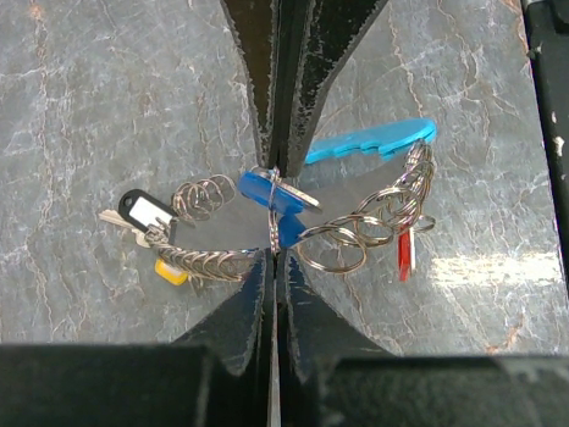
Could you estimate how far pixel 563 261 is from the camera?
24.6 cm

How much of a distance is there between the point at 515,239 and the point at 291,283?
0.599ft

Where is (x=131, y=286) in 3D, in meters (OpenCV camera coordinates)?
(-0.094, 0.044, 0.294)

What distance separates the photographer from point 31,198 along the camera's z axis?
331 mm

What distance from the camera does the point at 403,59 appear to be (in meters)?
0.301

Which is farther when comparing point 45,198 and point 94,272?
point 45,198

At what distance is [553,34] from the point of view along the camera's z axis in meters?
0.282

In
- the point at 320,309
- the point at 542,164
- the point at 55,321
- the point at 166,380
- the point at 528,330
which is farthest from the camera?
the point at 55,321

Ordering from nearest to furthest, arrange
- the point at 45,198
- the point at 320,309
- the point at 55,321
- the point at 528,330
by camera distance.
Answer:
the point at 320,309 < the point at 528,330 < the point at 55,321 < the point at 45,198

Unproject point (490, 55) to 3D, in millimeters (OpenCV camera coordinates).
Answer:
(126, -97, 289)

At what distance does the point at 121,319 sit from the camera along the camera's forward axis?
0.945 ft

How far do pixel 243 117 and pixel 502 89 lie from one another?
0.523 feet

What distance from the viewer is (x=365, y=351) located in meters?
0.075

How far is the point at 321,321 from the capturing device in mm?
92

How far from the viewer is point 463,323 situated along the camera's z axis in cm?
24.6

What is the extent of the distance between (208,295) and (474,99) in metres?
0.195

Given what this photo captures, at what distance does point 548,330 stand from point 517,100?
130mm

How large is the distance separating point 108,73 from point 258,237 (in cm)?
17.8

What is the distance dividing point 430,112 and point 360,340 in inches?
9.14

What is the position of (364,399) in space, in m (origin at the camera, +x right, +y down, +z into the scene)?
(0.005, 0.012, 0.032)

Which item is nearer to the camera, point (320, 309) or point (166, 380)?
point (166, 380)

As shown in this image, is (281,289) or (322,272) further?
(322,272)

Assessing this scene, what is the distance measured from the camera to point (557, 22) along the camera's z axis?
27.9 cm
